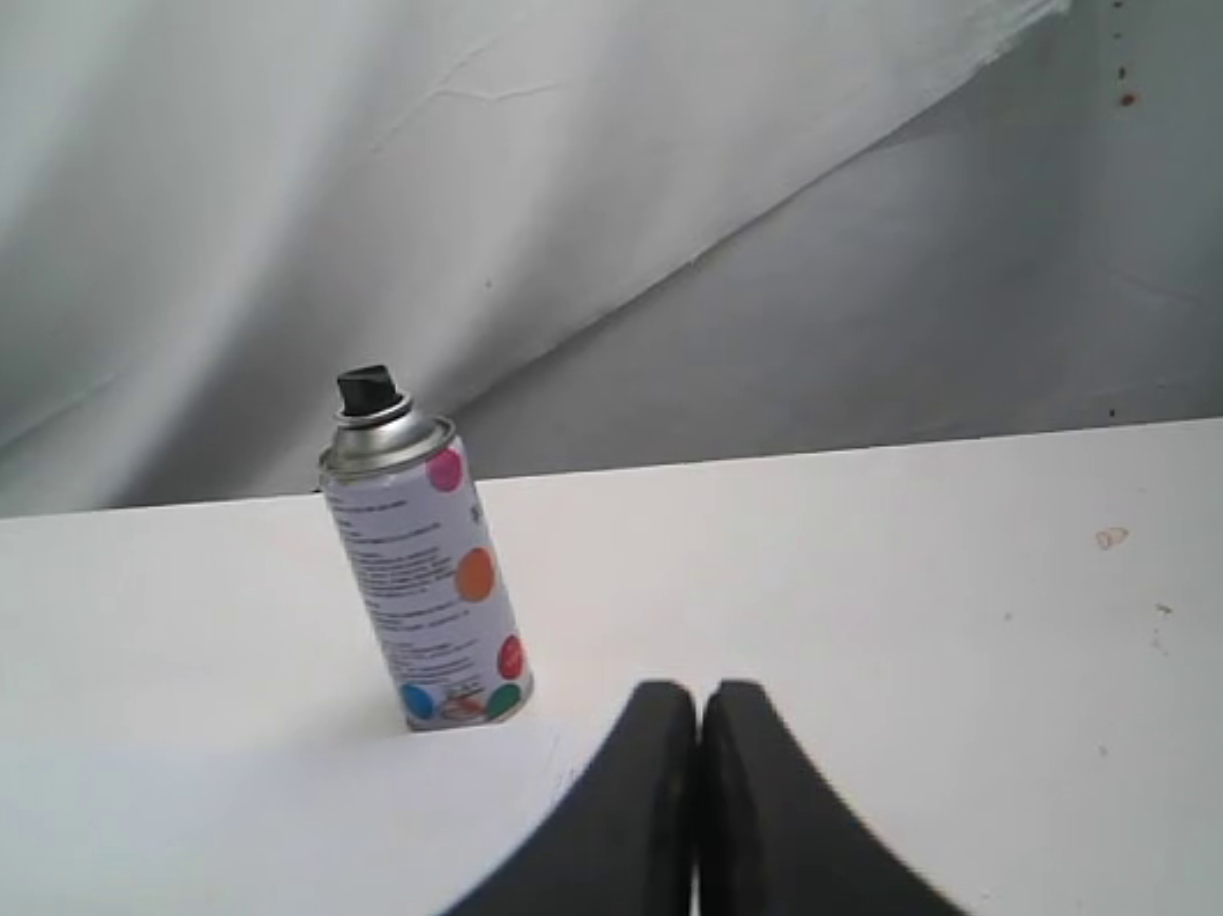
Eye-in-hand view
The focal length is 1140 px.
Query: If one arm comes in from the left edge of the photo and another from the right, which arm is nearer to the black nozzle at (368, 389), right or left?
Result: left
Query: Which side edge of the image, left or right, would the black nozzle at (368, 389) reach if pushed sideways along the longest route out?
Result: right
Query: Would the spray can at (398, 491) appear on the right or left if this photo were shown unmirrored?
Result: left
